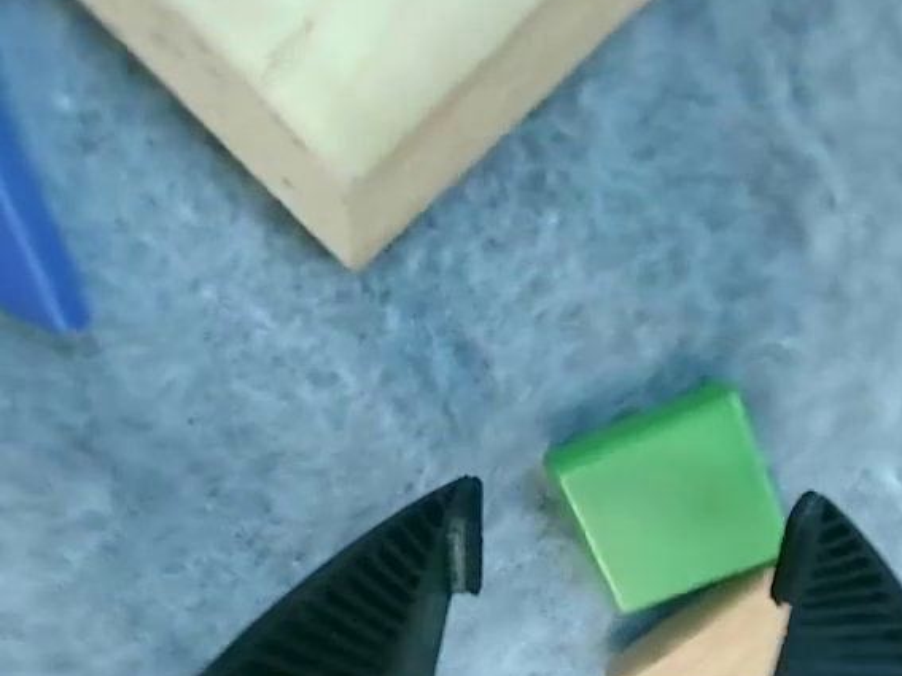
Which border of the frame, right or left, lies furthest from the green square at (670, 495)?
left
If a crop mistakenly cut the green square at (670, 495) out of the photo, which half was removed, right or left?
right
